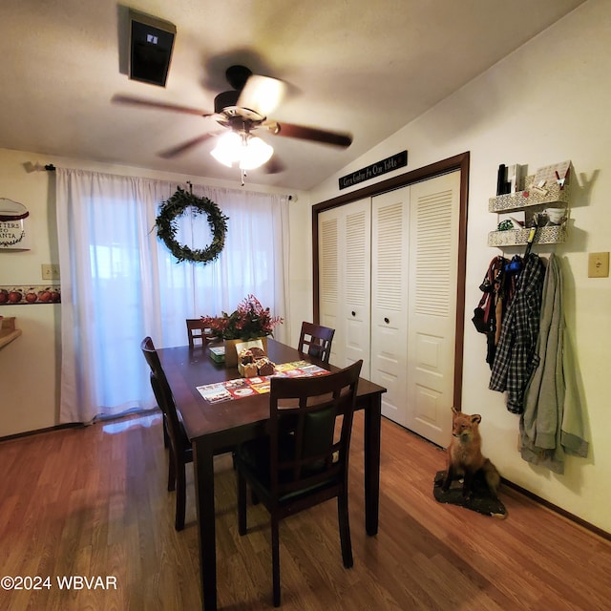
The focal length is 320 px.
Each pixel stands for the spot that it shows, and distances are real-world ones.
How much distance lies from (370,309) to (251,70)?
2.09 meters

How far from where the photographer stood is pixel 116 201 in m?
2.86

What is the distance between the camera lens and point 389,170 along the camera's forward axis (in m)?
2.68

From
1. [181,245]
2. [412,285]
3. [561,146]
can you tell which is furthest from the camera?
[181,245]

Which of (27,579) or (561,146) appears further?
(561,146)

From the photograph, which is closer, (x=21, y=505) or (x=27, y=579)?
(x=27, y=579)

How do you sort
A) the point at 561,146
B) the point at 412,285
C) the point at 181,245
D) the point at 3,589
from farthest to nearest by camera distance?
1. the point at 181,245
2. the point at 412,285
3. the point at 561,146
4. the point at 3,589

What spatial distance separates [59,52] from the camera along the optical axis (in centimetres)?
159

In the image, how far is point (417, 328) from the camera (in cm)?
258

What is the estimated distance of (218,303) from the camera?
337cm

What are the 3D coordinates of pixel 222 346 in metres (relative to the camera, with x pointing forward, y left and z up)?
(2.38, 0.62, -0.30)

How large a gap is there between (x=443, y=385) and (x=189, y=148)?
106 inches

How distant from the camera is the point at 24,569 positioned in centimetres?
146

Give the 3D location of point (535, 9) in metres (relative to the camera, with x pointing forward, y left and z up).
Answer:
(1.51, -1.09, 1.40)

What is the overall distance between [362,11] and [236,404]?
1839 mm

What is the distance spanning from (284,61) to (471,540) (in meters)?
2.66

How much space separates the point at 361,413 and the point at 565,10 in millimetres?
3004

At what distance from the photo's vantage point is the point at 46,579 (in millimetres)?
1416

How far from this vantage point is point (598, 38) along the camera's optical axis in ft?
4.91

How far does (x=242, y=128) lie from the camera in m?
1.70

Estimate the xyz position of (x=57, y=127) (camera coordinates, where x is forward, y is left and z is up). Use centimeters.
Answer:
(226, 175, 126)

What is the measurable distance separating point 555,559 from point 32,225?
4066mm

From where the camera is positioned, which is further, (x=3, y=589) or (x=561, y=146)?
(x=561, y=146)
